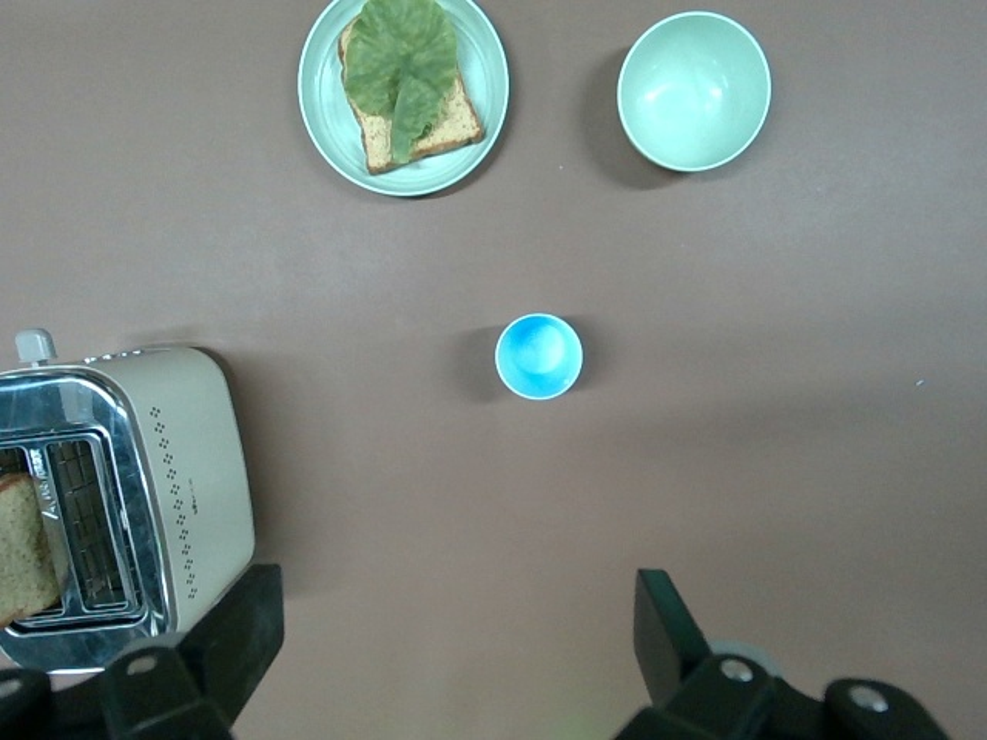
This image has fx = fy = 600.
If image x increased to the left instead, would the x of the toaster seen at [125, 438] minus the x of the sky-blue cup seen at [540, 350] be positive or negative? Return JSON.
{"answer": "positive"}
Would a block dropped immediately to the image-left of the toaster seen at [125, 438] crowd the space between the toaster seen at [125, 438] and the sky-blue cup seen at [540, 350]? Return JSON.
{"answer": "no"}
